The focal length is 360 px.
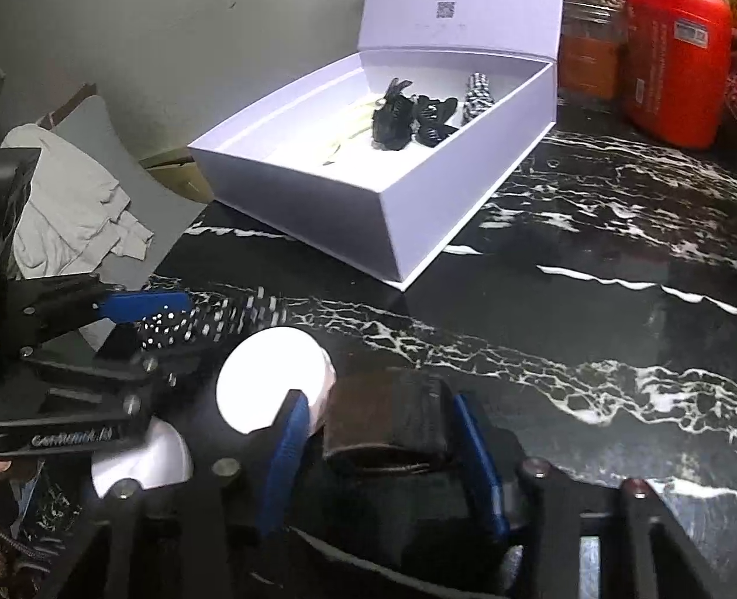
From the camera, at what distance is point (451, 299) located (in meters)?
0.170

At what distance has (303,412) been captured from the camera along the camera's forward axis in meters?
0.108

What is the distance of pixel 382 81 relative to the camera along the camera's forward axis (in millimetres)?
350

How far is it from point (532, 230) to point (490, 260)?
3.5 centimetres

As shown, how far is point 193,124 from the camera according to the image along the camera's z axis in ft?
2.399

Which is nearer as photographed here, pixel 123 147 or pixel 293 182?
pixel 293 182

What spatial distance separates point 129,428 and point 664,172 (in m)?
0.358

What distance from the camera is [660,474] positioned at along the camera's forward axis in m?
0.092

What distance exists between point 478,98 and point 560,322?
0.185 meters

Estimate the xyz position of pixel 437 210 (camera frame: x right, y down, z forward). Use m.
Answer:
(0.034, -0.044, 0.175)

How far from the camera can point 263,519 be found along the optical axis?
0.201ft

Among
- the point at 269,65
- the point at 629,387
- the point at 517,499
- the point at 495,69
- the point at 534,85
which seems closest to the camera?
the point at 517,499

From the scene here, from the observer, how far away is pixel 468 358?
149mm

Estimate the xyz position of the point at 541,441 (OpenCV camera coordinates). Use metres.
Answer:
(0.065, 0.054, 0.118)

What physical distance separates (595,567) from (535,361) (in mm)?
90

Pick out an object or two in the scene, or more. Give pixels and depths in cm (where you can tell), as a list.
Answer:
- dark brown cuff-like band (389,420)
- white jar (272,376): 14.0 cm
- black hair clip (395,116): 25.4 cm

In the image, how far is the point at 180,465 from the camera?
12.1cm

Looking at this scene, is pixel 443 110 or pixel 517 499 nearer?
pixel 517 499
